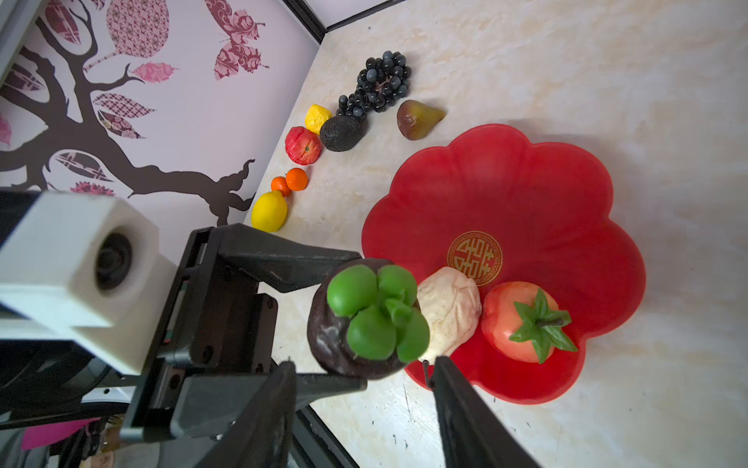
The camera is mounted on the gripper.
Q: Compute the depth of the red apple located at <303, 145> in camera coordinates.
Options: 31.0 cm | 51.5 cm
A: 51.5 cm
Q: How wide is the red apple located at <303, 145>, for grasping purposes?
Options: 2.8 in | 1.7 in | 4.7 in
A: 2.8 in
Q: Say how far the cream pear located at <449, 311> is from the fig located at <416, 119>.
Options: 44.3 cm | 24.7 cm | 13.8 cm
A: 24.7 cm
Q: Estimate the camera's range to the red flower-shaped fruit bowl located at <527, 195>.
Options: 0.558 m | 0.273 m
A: 0.273 m
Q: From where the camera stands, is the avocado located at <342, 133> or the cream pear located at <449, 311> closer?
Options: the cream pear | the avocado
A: the cream pear
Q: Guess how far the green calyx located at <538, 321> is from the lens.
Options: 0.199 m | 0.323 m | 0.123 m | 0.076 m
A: 0.199 m
